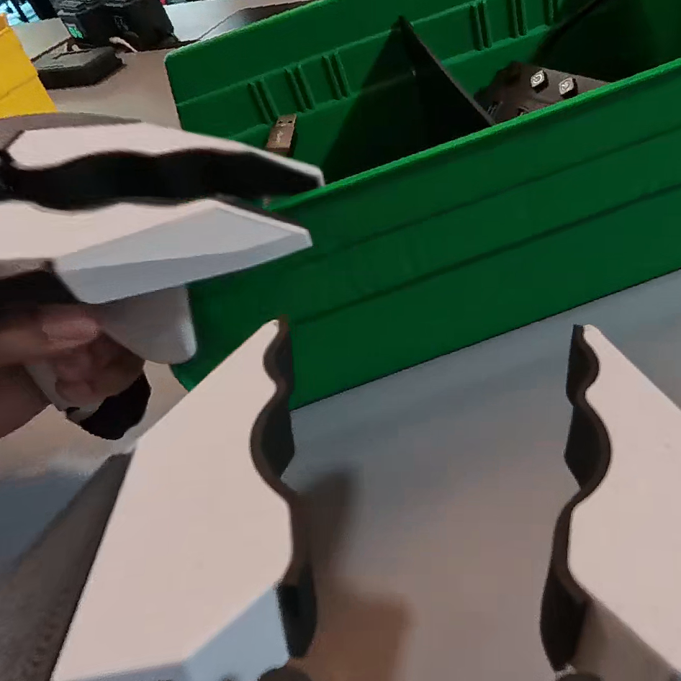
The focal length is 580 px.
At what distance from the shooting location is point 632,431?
8.8 cm

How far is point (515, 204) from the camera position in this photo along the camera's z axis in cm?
20.5

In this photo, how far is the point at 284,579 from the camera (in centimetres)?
7.1

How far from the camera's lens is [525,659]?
16.1 cm

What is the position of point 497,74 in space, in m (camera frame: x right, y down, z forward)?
(0.100, -0.161, 0.350)

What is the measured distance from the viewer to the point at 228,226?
0.552 ft

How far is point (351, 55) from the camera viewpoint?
13.97 inches

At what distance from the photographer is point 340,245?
20.4 cm

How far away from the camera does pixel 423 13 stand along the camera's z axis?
346 millimetres

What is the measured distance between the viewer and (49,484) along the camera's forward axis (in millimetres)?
291
